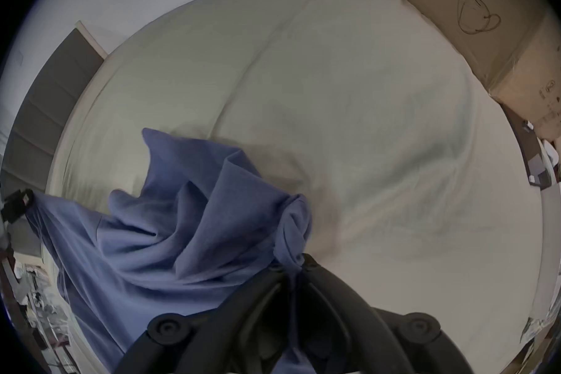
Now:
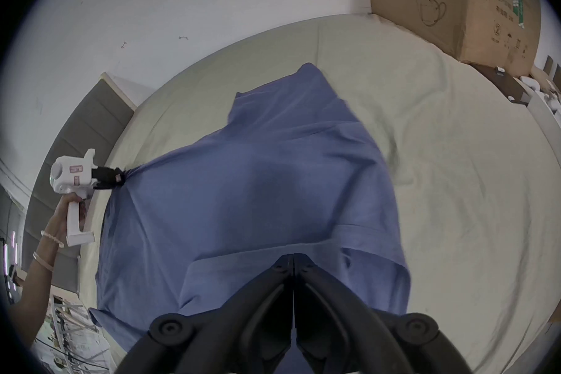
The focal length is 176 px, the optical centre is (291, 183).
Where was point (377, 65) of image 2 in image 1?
[399, 97]
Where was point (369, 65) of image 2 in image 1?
[390, 93]
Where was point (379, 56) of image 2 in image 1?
[405, 79]
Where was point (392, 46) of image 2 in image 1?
[424, 66]
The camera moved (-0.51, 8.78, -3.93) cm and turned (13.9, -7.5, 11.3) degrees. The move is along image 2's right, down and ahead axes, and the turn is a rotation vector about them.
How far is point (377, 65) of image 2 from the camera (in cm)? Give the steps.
Same point in image 1: (399, 97)
Lens distortion: too large to triangulate
Depth by eye: about 18.7 cm
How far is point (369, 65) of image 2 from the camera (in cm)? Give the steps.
Same point in image 1: (390, 93)
Lens distortion: too large to triangulate
Depth by eye: about 19.1 cm
